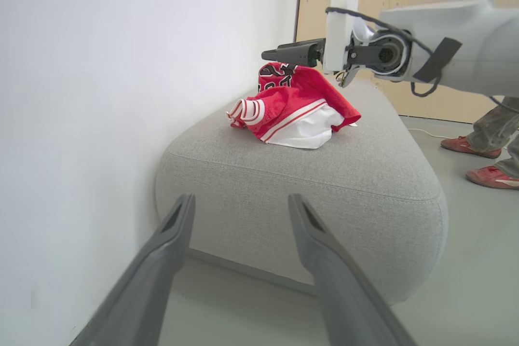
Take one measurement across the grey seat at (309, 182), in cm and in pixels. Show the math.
True span: about 51.4 cm
Opposite edges: (161, 159), (445, 203)
Span in the image = sqrt((445 - 161)^2 + (203 - 159)^2) = 287 px
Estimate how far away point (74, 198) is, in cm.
39.4
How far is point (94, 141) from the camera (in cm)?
41.1
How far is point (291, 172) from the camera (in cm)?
40.7
